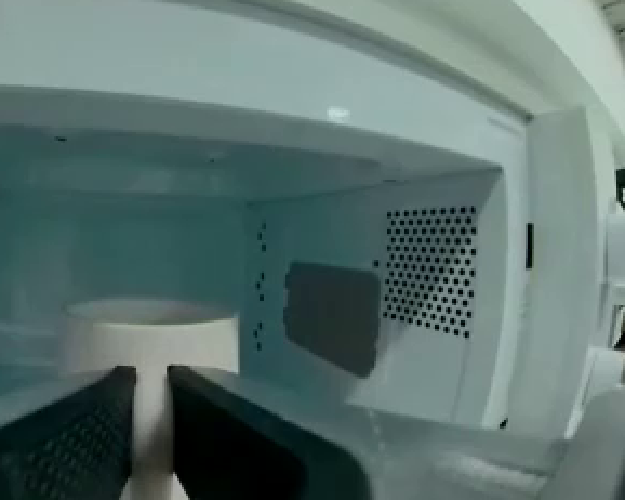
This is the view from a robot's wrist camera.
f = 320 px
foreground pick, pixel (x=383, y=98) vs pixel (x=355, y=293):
pixel (x=383, y=98)
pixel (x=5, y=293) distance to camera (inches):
8
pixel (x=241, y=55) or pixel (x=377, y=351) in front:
pixel (x=241, y=55)
